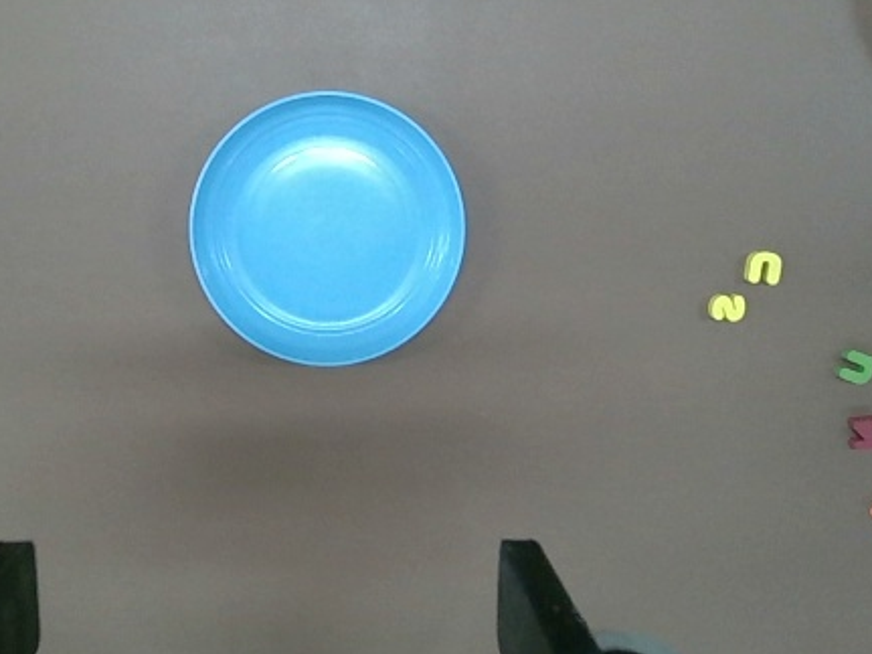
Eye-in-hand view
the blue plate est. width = 20 cm
